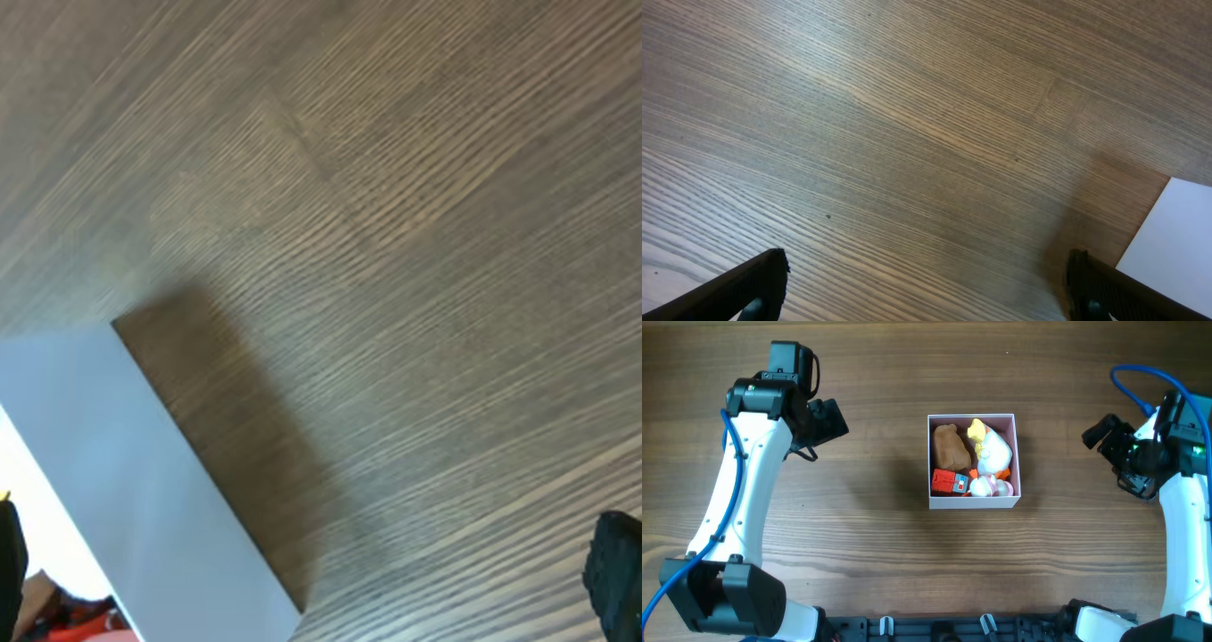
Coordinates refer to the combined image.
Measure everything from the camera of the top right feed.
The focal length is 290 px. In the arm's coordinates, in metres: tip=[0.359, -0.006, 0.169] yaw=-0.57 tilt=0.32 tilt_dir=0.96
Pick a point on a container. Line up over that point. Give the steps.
Container: at (1177, 249)
Going straight down, the gripper lands at: (924, 170)
Error right in the image ≈ 0.256 m
Error up in the image ≈ -0.081 m
Image right, in the arm's axes = (cos(yaw), sin(yaw)) = (cos(-0.57), sin(-0.57)) = (0.842, -0.540)
Image up, in the arm's axes = (-sin(yaw), cos(yaw)) = (0.540, 0.842)
Move = error right × image right + error up × image up = 0.256 × (0.842, -0.540) + (-0.081) × (0.540, 0.842) = (0.172, -0.206) m
New position = tip + move = (0.359, -0.006) + (0.172, -0.206) = (0.531, -0.212) m
Distance to move = √(0.172² + (-0.206)²) = 0.268 m
Lined up before the move (within 0.02 m)? 0.268 ≥ 0.02, so no
